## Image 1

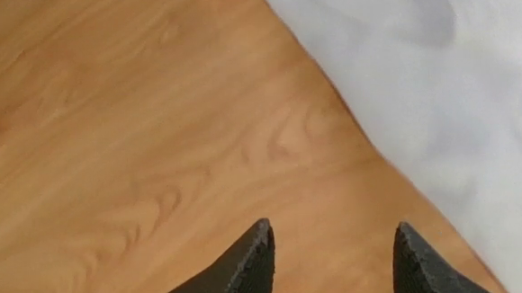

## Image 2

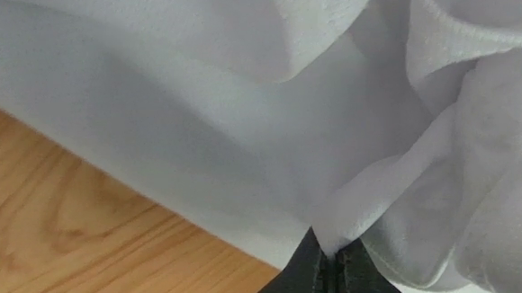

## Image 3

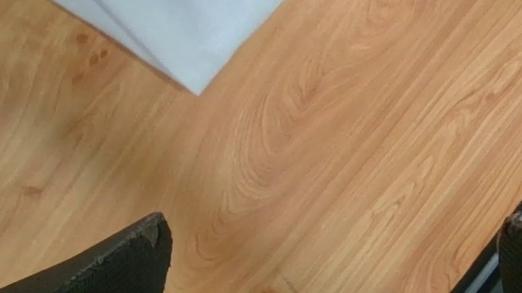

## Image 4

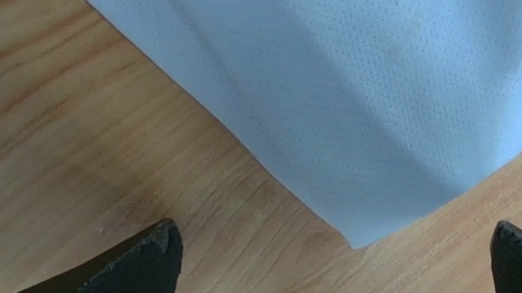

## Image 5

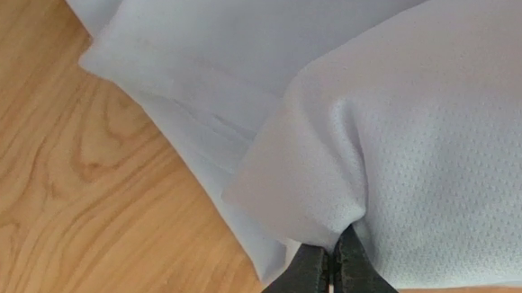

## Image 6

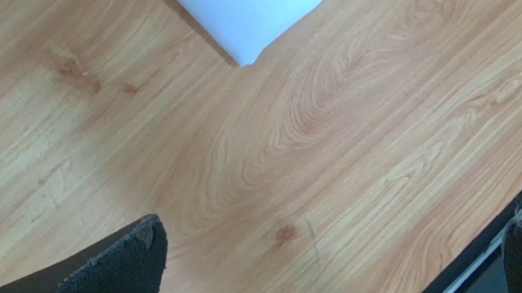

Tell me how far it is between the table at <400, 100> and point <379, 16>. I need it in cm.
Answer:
approximately 6.1 centimeters
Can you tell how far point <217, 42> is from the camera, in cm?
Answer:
approximately 37.1 centimeters
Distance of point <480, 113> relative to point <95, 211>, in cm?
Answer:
approximately 28.1 centimeters
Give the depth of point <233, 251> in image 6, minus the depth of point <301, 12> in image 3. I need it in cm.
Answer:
9.6 centimeters
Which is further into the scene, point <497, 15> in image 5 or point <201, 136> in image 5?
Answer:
point <201, 136> in image 5
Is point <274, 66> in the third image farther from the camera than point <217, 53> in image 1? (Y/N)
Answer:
Y
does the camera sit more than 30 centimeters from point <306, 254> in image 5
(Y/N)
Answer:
N
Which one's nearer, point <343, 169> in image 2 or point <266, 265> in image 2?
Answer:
point <343, 169> in image 2
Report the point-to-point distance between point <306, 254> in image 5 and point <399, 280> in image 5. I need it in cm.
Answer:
approximately 2.5 centimeters
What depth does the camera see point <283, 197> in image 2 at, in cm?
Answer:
approximately 15.5 centimeters
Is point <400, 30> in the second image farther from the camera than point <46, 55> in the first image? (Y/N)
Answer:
N
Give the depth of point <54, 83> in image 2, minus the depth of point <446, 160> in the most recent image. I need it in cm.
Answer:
-29.9 centimeters
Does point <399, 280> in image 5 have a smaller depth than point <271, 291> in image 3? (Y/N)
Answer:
Y
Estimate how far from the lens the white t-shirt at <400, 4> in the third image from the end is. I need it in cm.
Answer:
approximately 11.0 centimeters
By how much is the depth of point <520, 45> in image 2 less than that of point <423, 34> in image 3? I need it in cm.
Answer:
21.7 centimeters
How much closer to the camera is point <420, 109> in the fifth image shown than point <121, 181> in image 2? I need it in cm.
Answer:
3.1 centimeters
